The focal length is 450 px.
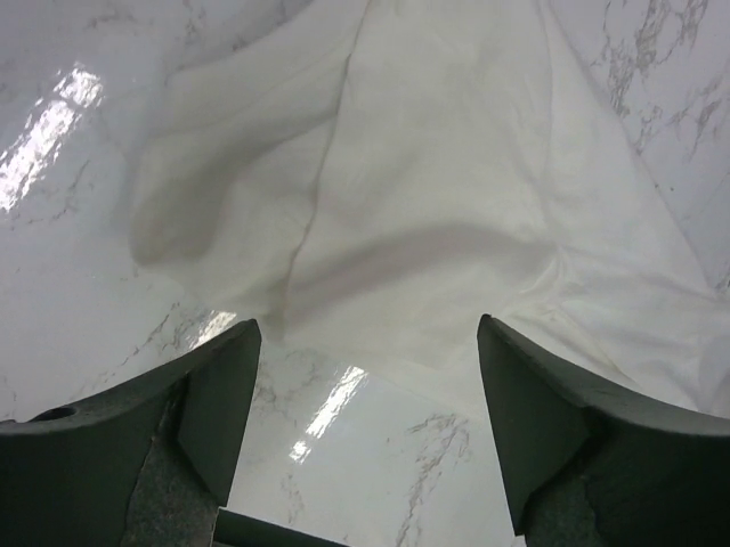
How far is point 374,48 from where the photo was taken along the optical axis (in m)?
0.222

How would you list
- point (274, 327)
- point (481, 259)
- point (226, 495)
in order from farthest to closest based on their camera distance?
point (481, 259), point (274, 327), point (226, 495)

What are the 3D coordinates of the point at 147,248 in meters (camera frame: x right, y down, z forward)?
(-0.102, -0.012, 0.202)

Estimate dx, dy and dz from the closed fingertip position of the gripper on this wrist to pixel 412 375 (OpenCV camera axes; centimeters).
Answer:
(2.8, 4.8, 14.5)

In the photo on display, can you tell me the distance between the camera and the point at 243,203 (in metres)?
0.214

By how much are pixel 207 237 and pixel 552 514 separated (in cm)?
18.1

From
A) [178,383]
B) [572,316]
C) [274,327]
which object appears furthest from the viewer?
[572,316]

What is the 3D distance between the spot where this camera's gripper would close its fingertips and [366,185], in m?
0.110

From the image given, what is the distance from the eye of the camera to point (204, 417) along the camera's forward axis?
3.94 inches

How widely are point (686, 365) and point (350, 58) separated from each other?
18.05 inches

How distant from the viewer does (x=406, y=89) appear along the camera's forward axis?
235mm

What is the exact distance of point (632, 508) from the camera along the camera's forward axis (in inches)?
2.48

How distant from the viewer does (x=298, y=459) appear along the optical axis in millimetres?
274

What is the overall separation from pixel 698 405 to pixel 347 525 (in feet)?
1.408

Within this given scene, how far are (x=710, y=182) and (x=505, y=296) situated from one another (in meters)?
0.234

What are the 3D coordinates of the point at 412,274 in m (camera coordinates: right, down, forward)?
(0.024, -0.001, 0.267)

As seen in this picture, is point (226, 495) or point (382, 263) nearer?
point (226, 495)

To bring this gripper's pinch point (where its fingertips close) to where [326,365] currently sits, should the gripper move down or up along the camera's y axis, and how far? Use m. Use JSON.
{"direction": "down", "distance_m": 0.034}

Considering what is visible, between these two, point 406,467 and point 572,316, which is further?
point 572,316

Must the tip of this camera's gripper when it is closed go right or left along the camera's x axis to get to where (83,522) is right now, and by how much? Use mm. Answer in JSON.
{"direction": "left", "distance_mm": 39}

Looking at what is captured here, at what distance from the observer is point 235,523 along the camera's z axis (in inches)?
10.48

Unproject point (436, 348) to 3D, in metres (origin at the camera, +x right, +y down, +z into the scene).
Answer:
(0.043, 0.048, 0.296)

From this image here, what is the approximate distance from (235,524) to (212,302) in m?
0.144

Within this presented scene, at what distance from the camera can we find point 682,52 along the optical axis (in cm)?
32.3

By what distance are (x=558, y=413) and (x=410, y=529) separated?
0.995 ft

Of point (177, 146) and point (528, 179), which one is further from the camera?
point (528, 179)

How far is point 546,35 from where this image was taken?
10.44 inches
